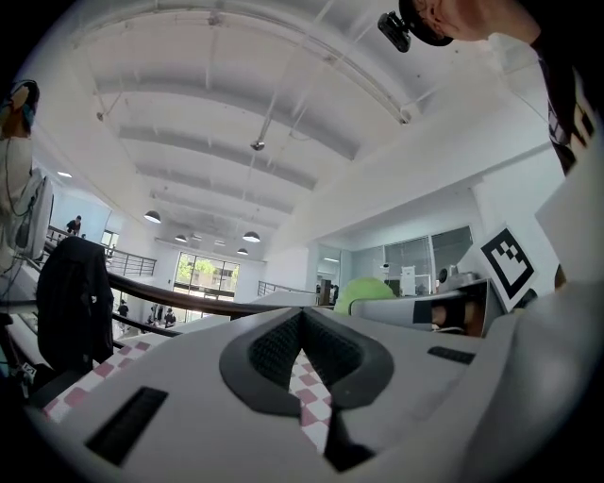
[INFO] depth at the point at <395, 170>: 1728 millimetres
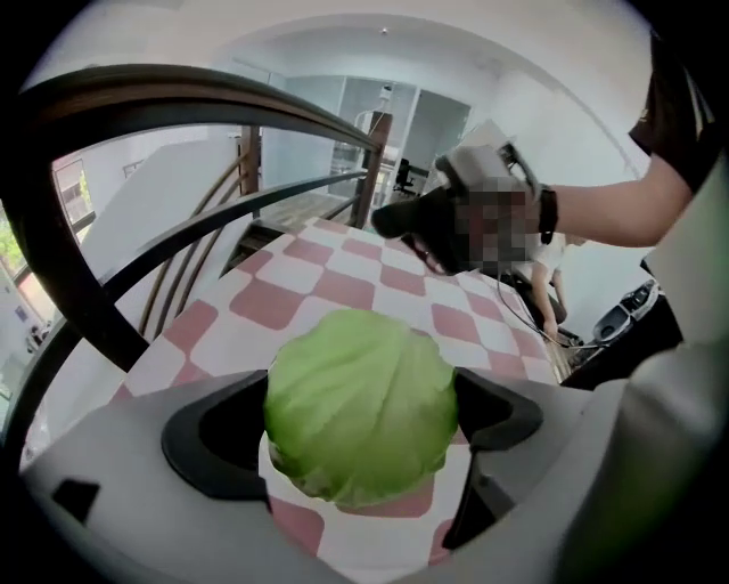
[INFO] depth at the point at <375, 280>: 278 millimetres
